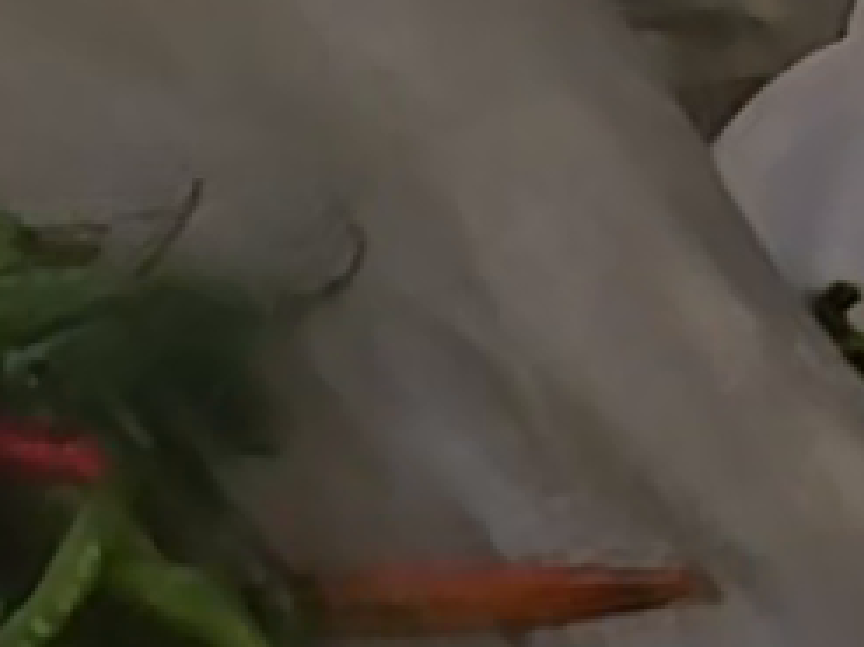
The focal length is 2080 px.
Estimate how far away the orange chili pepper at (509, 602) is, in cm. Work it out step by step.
Edges: (304, 605), (717, 589)
Actual size ~ 9.3 cm
Size in the image = sqrt((717 - 304)**2 + (605 - 589)**2) = 413 px
Depth = focal length * actual size / size in the image = 2080 * 9.3 / 413 = 46.8 cm
